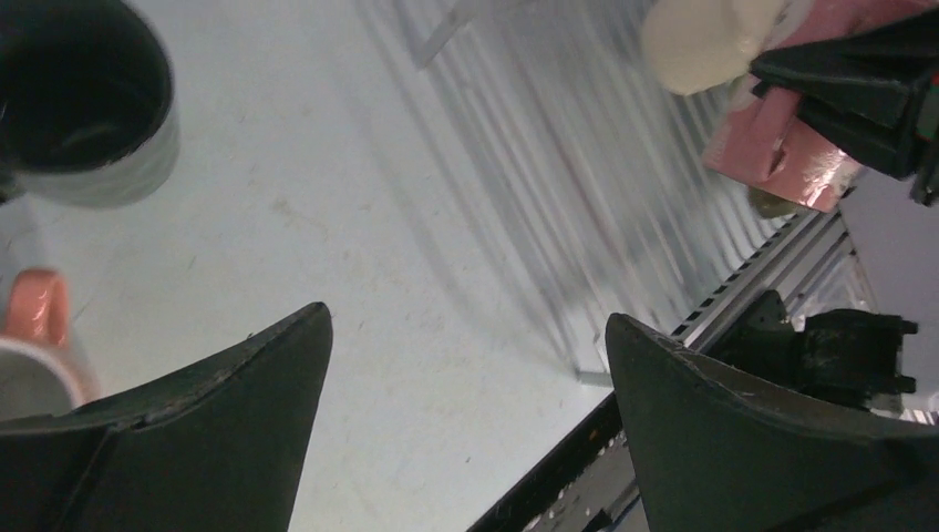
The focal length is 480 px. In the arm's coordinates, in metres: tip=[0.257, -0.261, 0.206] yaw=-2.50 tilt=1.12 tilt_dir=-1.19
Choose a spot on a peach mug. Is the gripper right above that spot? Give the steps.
Peach mug: at (37, 344)
Going straight down, the gripper lands at: (332, 339)
Offset right in the image ≈ -0.134 m
Offset up in the image ≈ -0.005 m
Image right, in the arm's axes = (cos(yaw), sin(yaw)) = (cos(-2.50), sin(-2.50)) = (-0.801, -0.598)
Image up, in the arm's axes = (-sin(yaw), cos(yaw)) = (0.598, -0.801)
Move = offset right · image right + offset up · image up = -0.134 · (-0.801, -0.598) + (-0.005) · (0.598, -0.801) = (0.104, 0.084) m
Target = tip + move = (0.257, -0.261) + (0.104, 0.084) = (0.361, -0.177) m
Length of the move = √(0.104² + 0.084²) = 0.134 m
Lined up (within 0.02 m)? 0.134 ≥ 0.02, so no
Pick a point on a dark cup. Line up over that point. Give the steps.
Dark cup: at (89, 126)
Going straight down, the gripper lands at: (332, 339)
Offset right in the image ≈ -0.143 m
Offset up in the image ≈ 0.117 m
Image right, in the arm's axes = (cos(yaw), sin(yaw)) = (cos(-2.50), sin(-2.50)) = (-0.801, -0.598)
Image up, in the arm's axes = (-sin(yaw), cos(yaw)) = (0.598, -0.801)
Move = offset right · image right + offset up · image up = -0.143 · (-0.801, -0.598) + 0.117 · (0.598, -0.801) = (0.185, -0.008) m
Target = tip + move = (0.257, -0.261) + (0.185, -0.008) = (0.442, -0.269) m
Length of the move = √(0.185² + (-0.008)²) = 0.185 m
Lined up before the move (within 0.02 m)? 0.185 ≥ 0.02, so no
